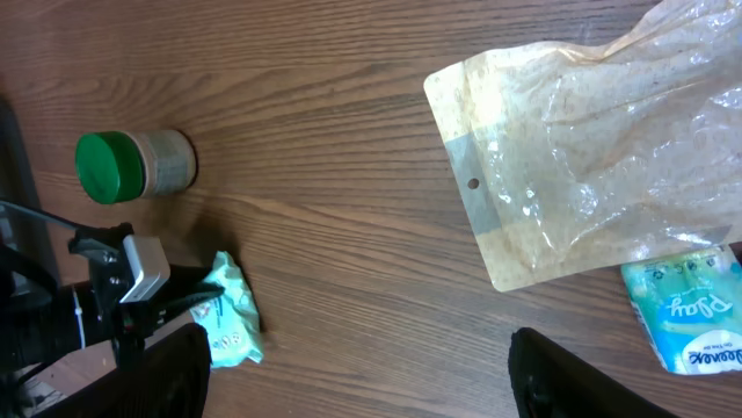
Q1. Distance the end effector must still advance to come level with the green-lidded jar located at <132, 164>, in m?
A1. 0.245 m

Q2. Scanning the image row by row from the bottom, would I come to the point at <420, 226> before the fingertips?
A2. No

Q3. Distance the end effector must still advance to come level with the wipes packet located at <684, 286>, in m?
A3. 0.101 m

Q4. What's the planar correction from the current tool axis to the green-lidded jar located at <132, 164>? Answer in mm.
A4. Left 211 mm, down 32 mm

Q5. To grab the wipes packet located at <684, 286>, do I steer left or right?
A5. Right

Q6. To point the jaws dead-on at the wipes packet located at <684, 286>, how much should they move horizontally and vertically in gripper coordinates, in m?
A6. Right 0.177 m, down 0.056 m

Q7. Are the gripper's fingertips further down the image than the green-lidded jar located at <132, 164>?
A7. Yes

